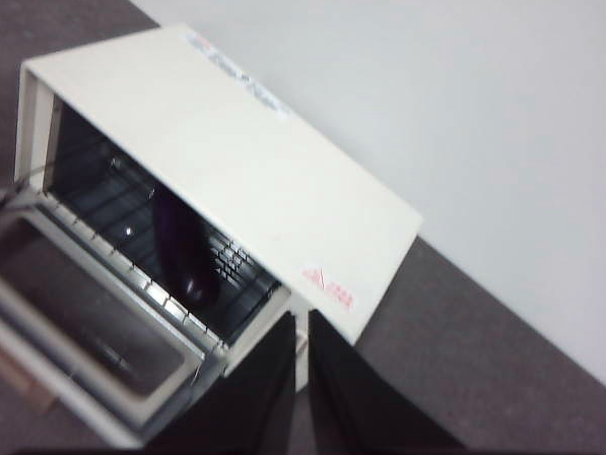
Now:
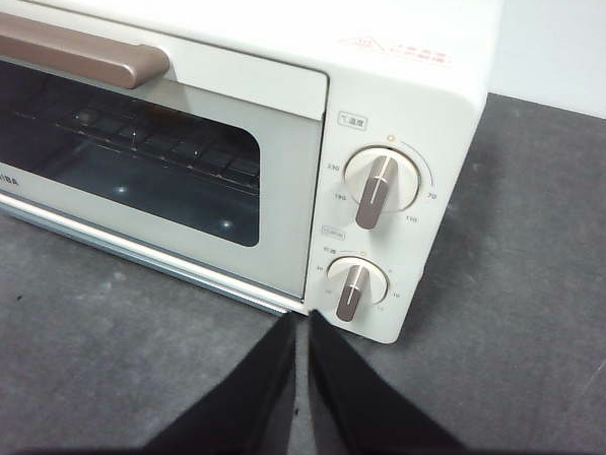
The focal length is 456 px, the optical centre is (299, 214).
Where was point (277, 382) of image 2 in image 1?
on the gripper
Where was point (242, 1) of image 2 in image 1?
[263, 212]
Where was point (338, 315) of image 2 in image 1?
hidden
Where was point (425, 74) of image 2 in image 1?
[335, 315]
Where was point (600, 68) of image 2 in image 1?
[481, 248]
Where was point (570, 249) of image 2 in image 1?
[402, 375]
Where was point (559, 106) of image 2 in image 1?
[448, 258]
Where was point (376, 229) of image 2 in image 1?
hidden
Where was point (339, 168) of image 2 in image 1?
hidden
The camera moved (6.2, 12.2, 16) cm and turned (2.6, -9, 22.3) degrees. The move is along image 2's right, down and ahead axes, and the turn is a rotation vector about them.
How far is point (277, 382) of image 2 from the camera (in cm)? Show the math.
Same point in image 1: it moves with the camera, so can't triangulate
Depth ~ 8.4 cm
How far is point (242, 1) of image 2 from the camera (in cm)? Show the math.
Same point in image 1: (263, 212)
Lens distortion: small
Corrected for the turn = (263, 212) rotated by (-2.6, 9, -22.3) degrees = (339, 232)
Parallax in y = 232 - 1 = 231 px
Pixels from centre = 232 - 214 = 18 px
Depth = (focal length * move down - pixels from centre * move ahead) / parallax = (456 * 12.2 - 18 * 16) / 231 = (5563.2 - 288) / 231 = 5275.2 / 231 = 22.8 cm
